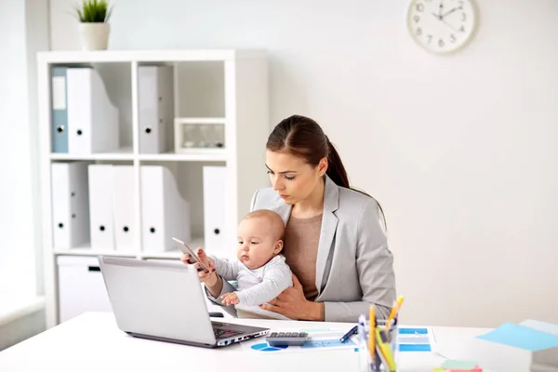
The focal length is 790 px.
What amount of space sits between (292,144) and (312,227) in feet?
1.05

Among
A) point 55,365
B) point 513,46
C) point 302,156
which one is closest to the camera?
point 55,365

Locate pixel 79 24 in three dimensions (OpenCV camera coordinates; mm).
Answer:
(-979, -792, 3873)

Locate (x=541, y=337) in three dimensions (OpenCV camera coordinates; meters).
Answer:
(0.67, 0.39, 2.01)

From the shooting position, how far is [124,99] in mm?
4047

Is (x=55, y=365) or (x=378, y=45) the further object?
(x=378, y=45)

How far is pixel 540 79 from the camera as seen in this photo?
11.8 ft

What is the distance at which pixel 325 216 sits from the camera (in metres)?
2.67

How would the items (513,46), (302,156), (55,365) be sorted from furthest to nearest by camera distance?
(513,46) → (302,156) → (55,365)

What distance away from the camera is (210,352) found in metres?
2.11

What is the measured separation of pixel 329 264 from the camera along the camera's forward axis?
2.65 metres

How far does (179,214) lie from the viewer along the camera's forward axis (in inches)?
149

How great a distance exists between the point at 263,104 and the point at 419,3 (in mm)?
865

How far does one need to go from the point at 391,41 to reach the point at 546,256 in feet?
4.06

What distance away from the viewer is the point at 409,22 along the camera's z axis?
12.0 feet

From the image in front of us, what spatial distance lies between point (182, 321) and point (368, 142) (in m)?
1.89

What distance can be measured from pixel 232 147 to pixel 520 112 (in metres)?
1.34

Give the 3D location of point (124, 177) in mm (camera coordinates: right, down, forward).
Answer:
(-725, -41, 3697)

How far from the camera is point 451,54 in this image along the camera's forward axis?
367 centimetres

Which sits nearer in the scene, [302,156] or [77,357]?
[77,357]

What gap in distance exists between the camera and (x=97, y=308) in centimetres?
378

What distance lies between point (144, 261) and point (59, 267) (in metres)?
1.85
